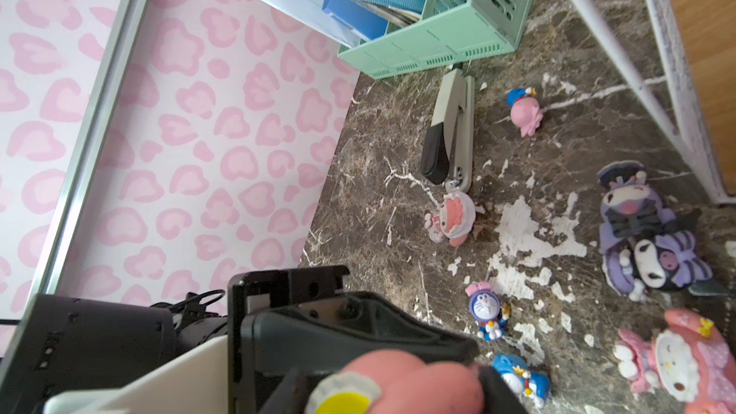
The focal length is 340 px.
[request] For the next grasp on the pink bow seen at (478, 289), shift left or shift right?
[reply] The answer is right.
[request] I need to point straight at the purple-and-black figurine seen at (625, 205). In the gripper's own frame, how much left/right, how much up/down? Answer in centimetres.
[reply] Go 17.0 centimetres to the right and 2.8 centimetres down.
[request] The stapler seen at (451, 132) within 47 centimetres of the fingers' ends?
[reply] Yep
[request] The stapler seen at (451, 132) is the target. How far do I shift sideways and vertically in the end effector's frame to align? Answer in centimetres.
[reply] To center the stapler seen at (451, 132) on the tool axis, the gripper moves 7.2 centimetres to the right and 3.1 centimetres down.
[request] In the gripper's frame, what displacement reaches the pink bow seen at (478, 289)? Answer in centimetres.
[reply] The hand-frame displacement from the fingertips to the pink bow seen at (478, 289) is 8.6 centimetres to the right, 14.2 centimetres down and 20.0 centimetres forward.
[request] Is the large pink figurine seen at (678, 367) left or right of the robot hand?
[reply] Pretty sure it's right.
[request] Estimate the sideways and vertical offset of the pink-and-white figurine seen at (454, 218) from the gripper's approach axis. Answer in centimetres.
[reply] The in-plane displacement from the gripper axis to the pink-and-white figurine seen at (454, 218) amounts to 6.7 centimetres to the right and 9.6 centimetres down.
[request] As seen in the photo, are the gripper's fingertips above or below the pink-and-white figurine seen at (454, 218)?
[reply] In the photo, the gripper's fingertips are below the pink-and-white figurine seen at (454, 218).
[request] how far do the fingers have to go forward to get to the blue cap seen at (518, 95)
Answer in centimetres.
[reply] Approximately 30.2 centimetres.
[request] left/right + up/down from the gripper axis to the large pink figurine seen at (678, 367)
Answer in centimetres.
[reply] In the gripper's frame, pointing the fingers straight at the large pink figurine seen at (678, 367) calls for a shift of 16.8 centimetres to the right and 8.5 centimetres down.
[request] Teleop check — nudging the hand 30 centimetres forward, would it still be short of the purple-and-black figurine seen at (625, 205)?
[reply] Nope
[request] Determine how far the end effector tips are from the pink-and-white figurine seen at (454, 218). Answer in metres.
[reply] Distance is 0.280 metres.
